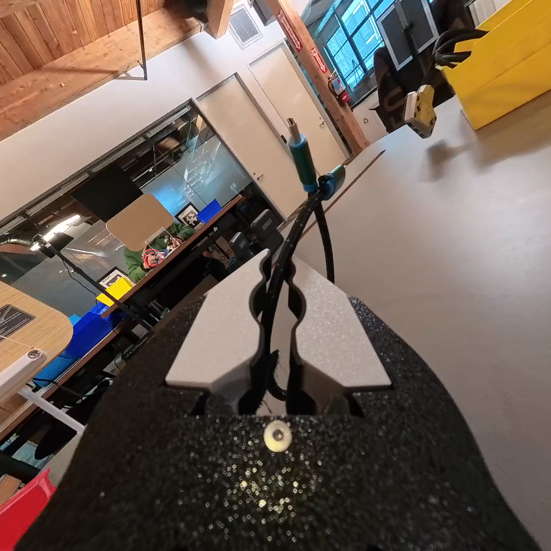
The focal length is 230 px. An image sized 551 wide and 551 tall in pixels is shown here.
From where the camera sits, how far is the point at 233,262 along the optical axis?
53.5 centimetres

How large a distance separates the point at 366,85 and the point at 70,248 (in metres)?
5.65

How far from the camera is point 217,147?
12.721 ft

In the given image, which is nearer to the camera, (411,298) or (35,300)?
(411,298)

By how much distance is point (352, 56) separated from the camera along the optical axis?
4477 millimetres

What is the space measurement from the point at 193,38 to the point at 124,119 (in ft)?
5.68

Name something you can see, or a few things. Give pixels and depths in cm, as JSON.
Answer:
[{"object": "grey table", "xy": [432, 253], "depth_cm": 21.4}, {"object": "yellow bin", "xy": [506, 74], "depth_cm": 29.2}]

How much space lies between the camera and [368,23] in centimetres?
412.5

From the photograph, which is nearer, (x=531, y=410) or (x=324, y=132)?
(x=531, y=410)

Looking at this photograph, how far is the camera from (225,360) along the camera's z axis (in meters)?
0.07

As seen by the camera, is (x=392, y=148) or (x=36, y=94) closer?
(x=392, y=148)

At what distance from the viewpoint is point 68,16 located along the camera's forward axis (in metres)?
2.55

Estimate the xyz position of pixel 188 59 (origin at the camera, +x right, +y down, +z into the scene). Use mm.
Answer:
(-1343, -3324, 3554)

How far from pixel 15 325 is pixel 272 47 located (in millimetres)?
5648

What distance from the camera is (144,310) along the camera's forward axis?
1.78m

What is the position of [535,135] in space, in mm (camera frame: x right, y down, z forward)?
(276, -149, 246)

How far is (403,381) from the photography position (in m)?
0.06

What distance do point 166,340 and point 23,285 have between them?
428.4cm
